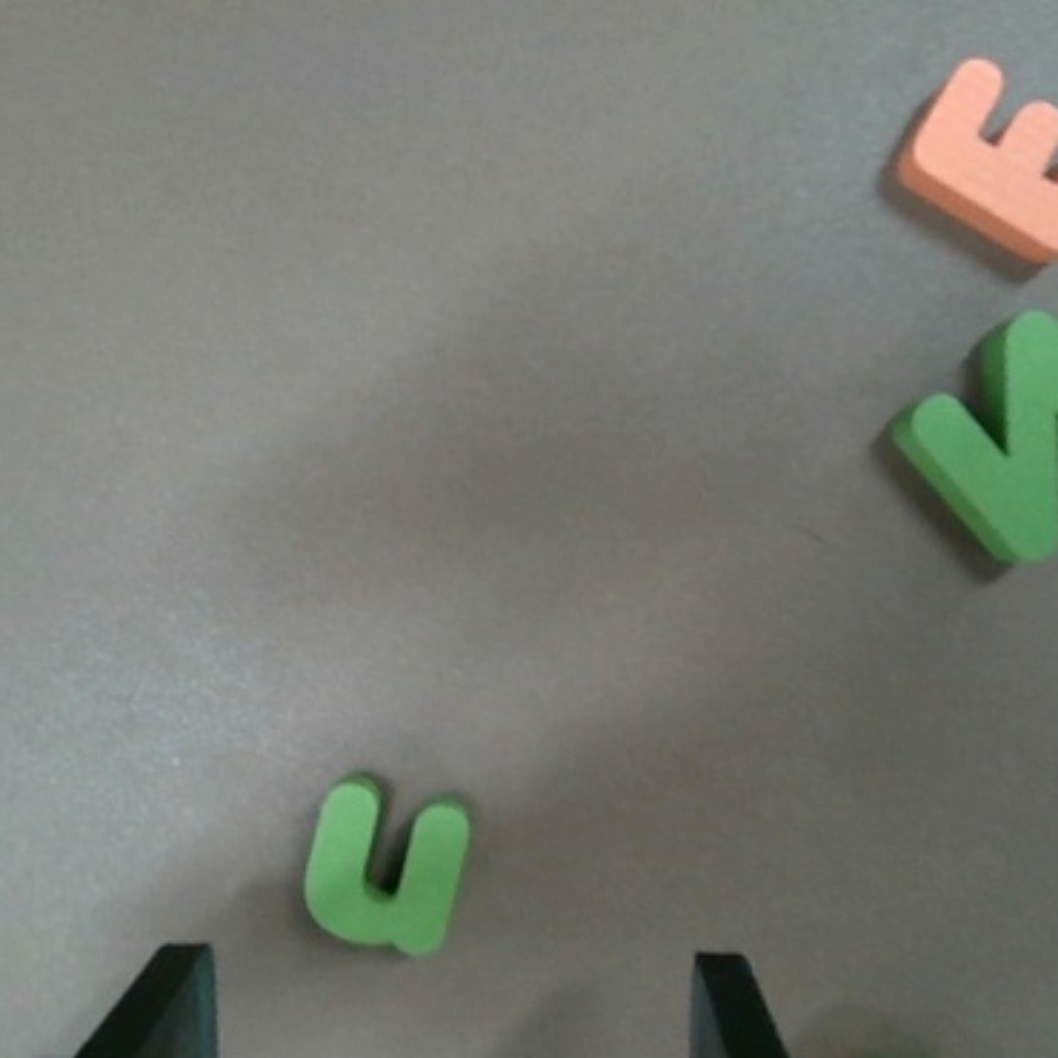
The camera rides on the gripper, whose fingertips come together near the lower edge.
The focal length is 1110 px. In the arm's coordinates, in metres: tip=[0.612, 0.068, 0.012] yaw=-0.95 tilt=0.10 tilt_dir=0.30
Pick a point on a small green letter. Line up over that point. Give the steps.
Small green letter: pixel (338, 882)
Spot straight below the gripper: (454, 989)
Gap right in the picture ≈ -0.018 m
Gap up in the picture ≈ 0.019 m
Picture right, in the arm's axes = (cos(yaw), sin(yaw)) = (cos(-0.95), sin(-0.95)) = (0.582, -0.813)
Picture up, in the arm's axes = (-sin(yaw), cos(yaw)) = (0.813, 0.582)
Move = gap right × picture right + gap up × picture up = -0.018 × (0.582, -0.813) + 0.019 × (0.813, 0.582) = (0.005, 0.026) m
Target = tip + move = (0.612, 0.068) + (0.005, 0.026) = (0.617, 0.094) m
Distance to move = √(0.005² + 0.026²) = 0.026 m
Lined up already (within 0.02 m)? 0.026 ≥ 0.02, so no
